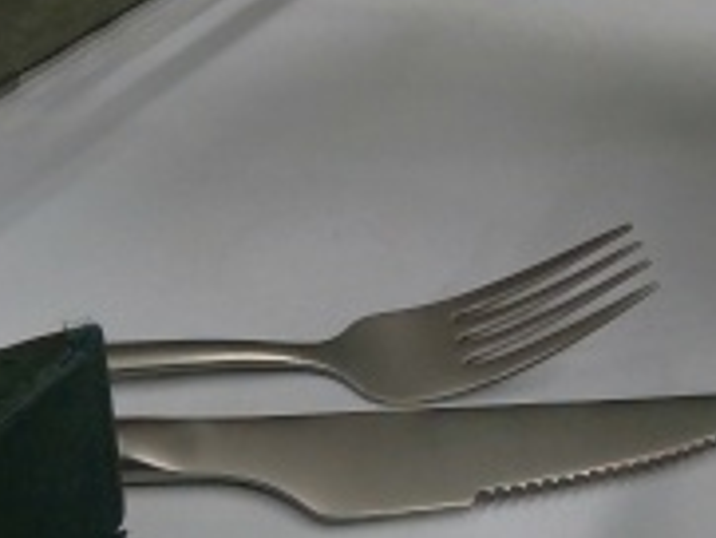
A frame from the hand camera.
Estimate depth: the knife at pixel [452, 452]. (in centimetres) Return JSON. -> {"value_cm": 16}
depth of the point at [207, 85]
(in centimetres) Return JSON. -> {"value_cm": 24}
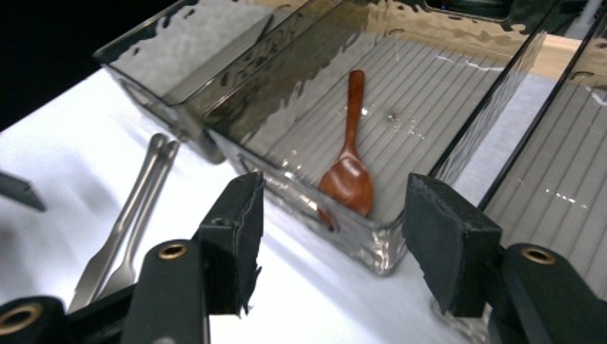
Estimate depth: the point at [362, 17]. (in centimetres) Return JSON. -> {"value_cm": 31}
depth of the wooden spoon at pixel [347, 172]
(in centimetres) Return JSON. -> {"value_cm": 24}
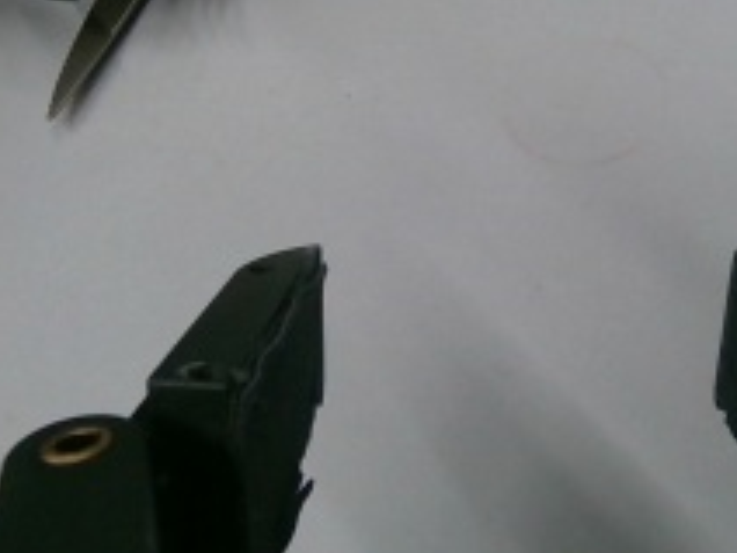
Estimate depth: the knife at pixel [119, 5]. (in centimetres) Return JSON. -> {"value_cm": 24}
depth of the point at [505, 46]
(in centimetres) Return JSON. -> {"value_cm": 19}
